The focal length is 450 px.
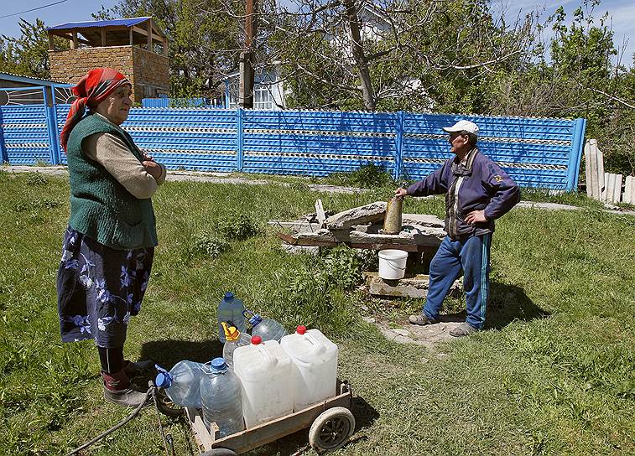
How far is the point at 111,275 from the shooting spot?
299 cm

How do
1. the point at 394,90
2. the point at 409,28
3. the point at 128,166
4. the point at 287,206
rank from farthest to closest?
the point at 394,90 → the point at 409,28 → the point at 287,206 → the point at 128,166

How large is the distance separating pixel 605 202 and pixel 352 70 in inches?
291

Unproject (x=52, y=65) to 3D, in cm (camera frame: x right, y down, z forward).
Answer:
(-1130, -692, 1931)

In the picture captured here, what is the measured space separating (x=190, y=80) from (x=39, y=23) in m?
9.31

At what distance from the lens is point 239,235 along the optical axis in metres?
6.71

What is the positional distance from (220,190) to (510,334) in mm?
6559

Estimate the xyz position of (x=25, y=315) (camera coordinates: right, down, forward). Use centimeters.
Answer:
(-287, 86, 445)

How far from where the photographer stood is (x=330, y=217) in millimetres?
5852

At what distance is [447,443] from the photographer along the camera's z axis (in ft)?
9.64

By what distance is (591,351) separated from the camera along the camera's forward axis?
4.00 m

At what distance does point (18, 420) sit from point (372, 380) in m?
2.52

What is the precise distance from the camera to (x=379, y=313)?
497 centimetres

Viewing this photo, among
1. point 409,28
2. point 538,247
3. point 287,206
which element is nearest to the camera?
point 538,247

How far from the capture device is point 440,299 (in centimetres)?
459

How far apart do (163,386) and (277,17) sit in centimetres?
1030

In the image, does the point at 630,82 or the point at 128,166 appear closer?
the point at 128,166

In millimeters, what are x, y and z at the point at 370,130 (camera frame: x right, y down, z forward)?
(1370, -2534, 11750)

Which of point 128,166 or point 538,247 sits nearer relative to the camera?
point 128,166

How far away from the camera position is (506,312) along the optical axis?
197 inches

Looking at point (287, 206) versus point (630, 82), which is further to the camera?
point (630, 82)

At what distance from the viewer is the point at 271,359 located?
2621mm

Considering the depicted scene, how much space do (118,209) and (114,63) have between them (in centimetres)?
1868
